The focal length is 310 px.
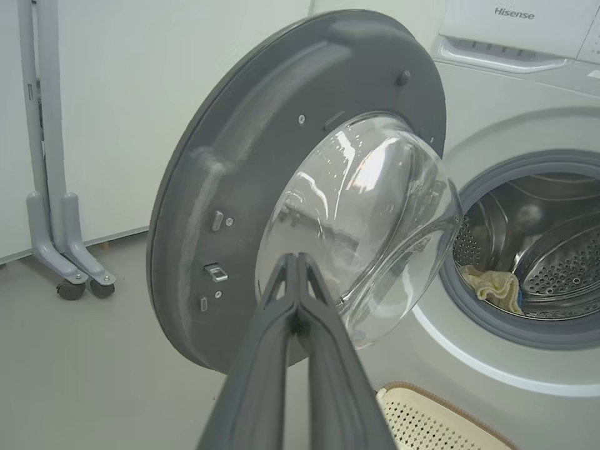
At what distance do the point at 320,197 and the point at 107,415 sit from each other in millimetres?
617

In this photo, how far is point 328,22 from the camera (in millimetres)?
248

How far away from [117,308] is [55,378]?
0.23 metres

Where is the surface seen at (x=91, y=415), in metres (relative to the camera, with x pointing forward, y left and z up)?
(0.559, 0.393, -0.360)

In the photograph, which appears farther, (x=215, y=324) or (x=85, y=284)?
(x=85, y=284)

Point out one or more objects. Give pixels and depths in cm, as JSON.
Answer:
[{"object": "grey wheeled stand", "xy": [55, 188], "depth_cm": 78.2}]

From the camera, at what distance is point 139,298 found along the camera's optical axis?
0.86 meters

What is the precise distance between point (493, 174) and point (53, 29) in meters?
0.95

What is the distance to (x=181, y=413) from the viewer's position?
606 millimetres

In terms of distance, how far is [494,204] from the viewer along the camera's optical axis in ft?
2.52

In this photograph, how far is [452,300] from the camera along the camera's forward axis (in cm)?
59.8

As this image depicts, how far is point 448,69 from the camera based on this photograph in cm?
48.9

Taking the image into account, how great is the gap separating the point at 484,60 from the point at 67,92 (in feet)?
2.92

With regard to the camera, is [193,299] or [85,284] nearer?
[193,299]

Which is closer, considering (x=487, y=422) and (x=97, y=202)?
(x=487, y=422)

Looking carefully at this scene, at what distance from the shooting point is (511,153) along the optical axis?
18.98 inches

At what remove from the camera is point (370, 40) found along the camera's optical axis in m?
0.27

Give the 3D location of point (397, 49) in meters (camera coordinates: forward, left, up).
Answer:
(0.292, -0.095, 0.171)
